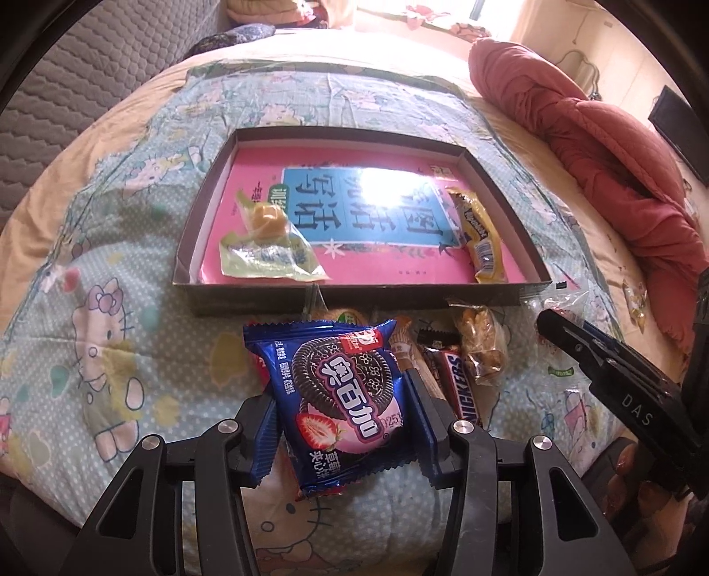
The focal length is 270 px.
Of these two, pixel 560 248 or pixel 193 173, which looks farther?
pixel 560 248

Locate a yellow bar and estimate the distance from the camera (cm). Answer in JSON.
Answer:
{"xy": [481, 239], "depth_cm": 21.6}

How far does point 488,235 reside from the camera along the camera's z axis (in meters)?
0.212

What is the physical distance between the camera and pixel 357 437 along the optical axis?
0.289 feet

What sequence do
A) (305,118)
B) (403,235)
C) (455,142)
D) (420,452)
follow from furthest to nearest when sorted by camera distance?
1. (455,142)
2. (305,118)
3. (403,235)
4. (420,452)

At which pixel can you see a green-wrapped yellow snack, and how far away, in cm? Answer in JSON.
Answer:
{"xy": [270, 243], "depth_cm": 18.8}

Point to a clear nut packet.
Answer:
(482, 340)

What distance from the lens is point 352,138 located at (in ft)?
0.950

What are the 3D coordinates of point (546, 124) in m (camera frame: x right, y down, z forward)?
(0.563, -0.511, 0.498)

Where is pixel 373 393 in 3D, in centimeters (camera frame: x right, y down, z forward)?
(0.9, 3.4, 10.0)

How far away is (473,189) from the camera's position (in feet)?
0.978

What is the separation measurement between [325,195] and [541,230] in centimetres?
29.9

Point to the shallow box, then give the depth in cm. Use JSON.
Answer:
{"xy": [355, 294], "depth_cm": 17.1}

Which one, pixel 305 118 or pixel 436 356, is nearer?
pixel 436 356

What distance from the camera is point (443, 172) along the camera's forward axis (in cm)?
30.8

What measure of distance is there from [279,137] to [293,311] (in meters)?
0.228

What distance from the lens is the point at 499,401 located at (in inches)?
6.90

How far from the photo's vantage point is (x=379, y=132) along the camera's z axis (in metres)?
0.287

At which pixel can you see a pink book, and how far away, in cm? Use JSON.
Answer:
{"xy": [257, 166], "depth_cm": 25.9}

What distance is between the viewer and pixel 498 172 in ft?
1.165

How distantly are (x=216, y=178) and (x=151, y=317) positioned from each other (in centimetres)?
14.5

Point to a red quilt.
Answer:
[598, 146]

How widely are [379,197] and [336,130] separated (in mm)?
113
